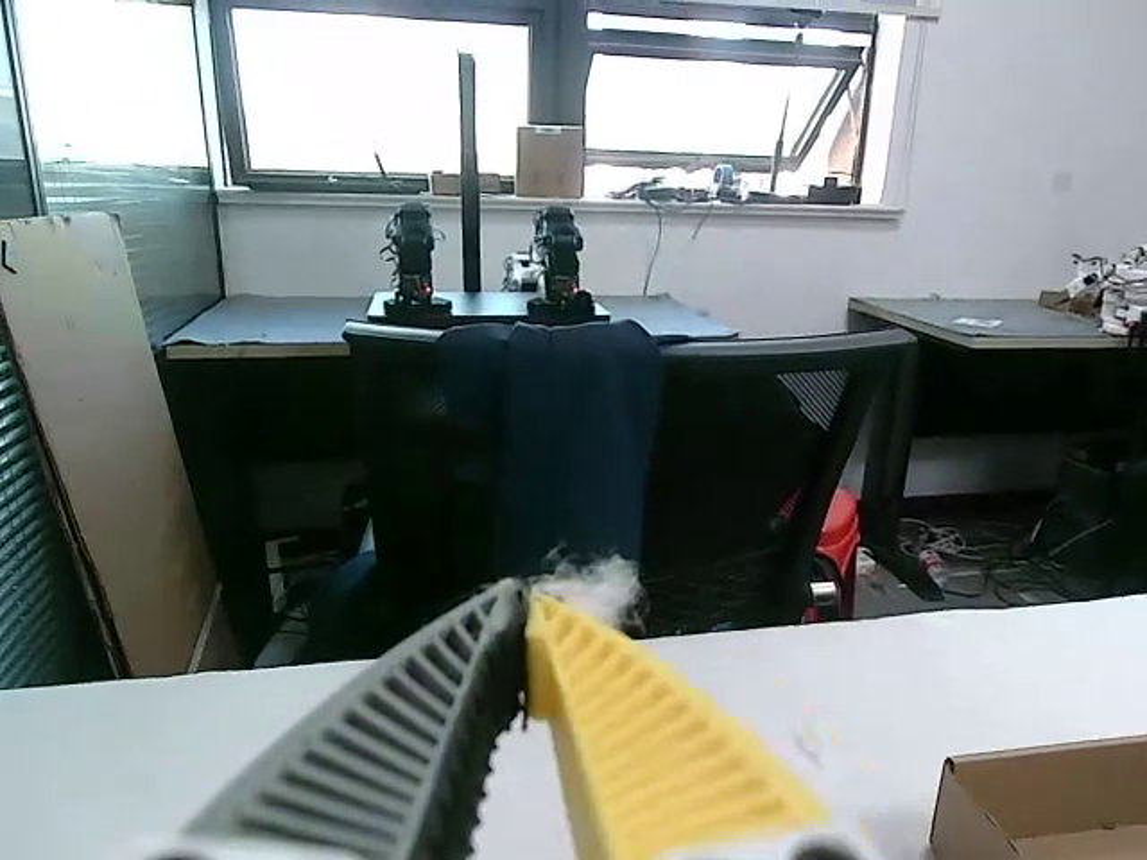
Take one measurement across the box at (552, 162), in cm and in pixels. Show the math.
Real size ≈ 13.9 cm
Edge pixels: (518, 162), (583, 162)
Size in the image = 583 − 518 = 65 px
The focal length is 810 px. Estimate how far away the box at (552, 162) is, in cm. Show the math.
Distance = focal length × real size / size in the image = 810 × 13.9 / 65 = 173.2 cm
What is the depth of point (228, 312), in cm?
167.9
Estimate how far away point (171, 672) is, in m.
1.137
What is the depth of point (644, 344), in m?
0.545
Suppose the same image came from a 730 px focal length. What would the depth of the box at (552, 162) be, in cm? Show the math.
Distance = focal length × real size / size in the image = 730 × 13.9 / 65 = 156.1 cm
